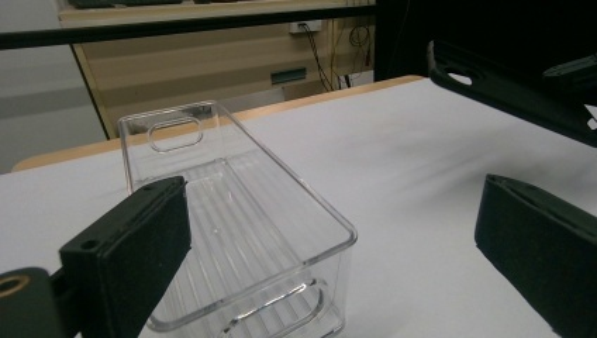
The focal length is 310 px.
Please tell me the depth of the bin at (x=240, y=226) as seen from the camera. (in cm)

Looks like 26.9 cm.

Please tell me the depth of the point at (x=494, y=309) as seen from the camera. (in cm)

Looks like 19.5 cm.

Please tell me the depth of the point at (x=102, y=185) as seen from the camera. (in cm)

Looks like 33.7 cm.

Please tell me the depth of the point at (x=103, y=172) as seen from the camera. (in cm)

Looks like 36.1 cm.

Please tell me the depth of the point at (x=88, y=140) as seen from the camera. (in cm)

Looks like 126.8 cm.

Please tell me the depth of the point at (x=517, y=306) as seen from the camera. (in cm)

Looks like 19.6 cm.

